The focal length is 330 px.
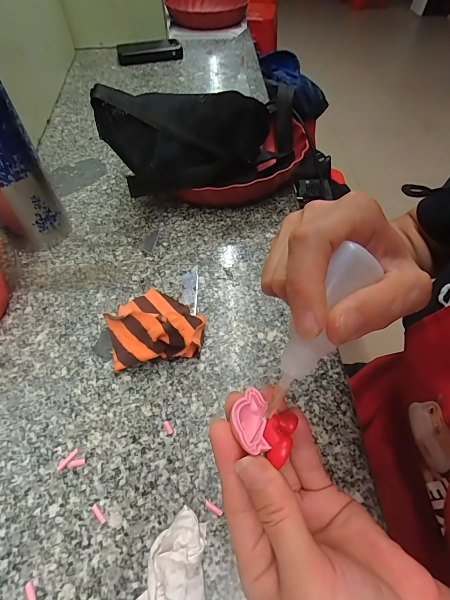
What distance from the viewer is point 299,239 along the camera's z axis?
13.9 centimetres

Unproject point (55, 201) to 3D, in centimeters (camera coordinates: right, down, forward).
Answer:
(-21.1, -12.3, 40.8)

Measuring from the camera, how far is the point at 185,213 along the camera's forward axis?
462 millimetres

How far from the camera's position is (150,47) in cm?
80.5

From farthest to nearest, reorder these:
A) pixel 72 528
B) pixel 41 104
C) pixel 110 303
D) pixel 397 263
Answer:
1. pixel 41 104
2. pixel 110 303
3. pixel 72 528
4. pixel 397 263

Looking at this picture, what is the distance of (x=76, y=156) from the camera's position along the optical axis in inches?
21.89

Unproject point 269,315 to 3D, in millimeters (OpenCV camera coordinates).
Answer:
(48, 17, 358)

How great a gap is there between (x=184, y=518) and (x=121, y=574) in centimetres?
5.8

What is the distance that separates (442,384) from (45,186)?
0.44 m

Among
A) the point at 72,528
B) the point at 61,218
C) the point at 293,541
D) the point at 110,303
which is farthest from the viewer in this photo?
the point at 61,218

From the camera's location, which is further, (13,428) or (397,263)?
(13,428)

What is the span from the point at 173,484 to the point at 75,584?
87mm

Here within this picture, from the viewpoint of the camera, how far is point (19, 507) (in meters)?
0.25

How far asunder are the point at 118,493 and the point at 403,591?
0.661 ft

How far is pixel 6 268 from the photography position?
1.328 feet

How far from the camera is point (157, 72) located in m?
0.78

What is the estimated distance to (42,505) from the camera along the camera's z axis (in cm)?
25.5

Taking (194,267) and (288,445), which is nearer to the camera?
(288,445)

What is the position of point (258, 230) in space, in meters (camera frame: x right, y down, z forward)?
(0.045, -0.093, 0.440)

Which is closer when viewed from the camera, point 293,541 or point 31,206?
point 293,541

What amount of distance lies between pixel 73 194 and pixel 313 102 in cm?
94.1

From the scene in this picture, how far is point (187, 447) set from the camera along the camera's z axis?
27.9 cm
